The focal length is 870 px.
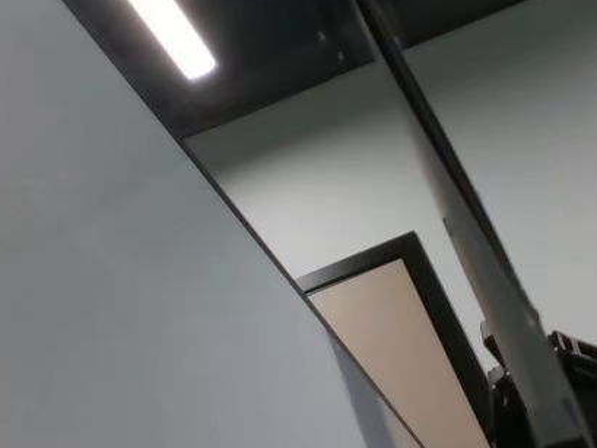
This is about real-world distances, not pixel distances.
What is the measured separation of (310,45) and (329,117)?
216 millimetres

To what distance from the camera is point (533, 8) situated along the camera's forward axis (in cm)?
248.2

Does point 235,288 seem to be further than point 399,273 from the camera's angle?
No

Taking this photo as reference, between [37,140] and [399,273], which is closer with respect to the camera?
[37,140]

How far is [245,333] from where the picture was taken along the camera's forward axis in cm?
69.4

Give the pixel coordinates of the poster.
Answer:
(450, 183)

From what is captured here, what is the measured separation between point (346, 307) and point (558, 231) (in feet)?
1.801

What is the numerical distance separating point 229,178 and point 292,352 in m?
1.686

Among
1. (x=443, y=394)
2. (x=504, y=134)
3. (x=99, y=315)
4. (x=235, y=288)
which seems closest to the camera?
(x=99, y=315)

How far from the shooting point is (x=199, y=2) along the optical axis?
2462 mm

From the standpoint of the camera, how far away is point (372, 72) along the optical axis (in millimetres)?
2543

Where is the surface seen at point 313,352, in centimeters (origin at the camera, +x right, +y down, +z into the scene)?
(1.6, 13.9, 94.6)

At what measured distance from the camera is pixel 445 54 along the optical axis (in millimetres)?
2504

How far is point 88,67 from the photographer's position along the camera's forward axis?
62.1 cm

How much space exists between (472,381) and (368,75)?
3.302 feet

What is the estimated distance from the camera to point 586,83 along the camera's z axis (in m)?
2.285

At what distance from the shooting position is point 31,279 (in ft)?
1.231

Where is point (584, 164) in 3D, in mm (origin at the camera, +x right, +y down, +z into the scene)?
(717, -151, 2164)
